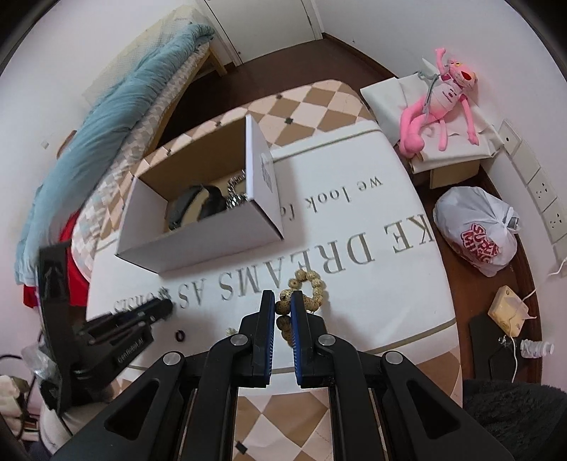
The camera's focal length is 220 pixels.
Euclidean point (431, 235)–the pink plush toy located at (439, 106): 607 mm
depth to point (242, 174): 260 mm
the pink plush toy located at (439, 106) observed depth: 443 mm
